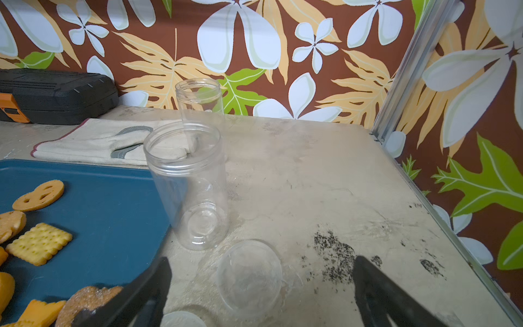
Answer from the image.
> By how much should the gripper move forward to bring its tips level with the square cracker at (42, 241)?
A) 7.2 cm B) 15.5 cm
A)
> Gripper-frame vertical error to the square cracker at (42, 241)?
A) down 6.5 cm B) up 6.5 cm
A)
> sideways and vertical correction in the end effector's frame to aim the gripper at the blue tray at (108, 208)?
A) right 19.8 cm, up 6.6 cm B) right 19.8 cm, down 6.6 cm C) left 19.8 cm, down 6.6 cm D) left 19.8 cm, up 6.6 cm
C)
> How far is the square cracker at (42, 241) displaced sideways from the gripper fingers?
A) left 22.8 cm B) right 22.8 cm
A)
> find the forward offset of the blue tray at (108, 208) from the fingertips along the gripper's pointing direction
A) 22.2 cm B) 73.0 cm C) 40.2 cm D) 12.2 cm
D)
